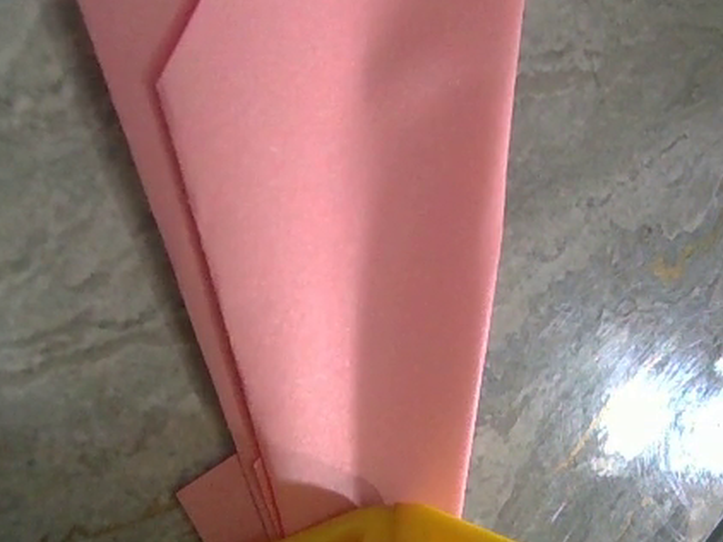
Find the depth of the folded pink paper at (x=353, y=189). (in metres)

roughly 0.077 m

point (x=240, y=198) vs point (x=507, y=124), which is further away

point (x=507, y=124)

How far does point (x=412, y=379) lie from the point of view of this shot (metres)?

roughly 0.088 m

How far into the scene is point (x=221, y=379), counting from the camera (metres)?

roughly 0.073 m

If you measured from the camera, would point (x=95, y=489) or point (x=550, y=208) be closer?

point (x=95, y=489)

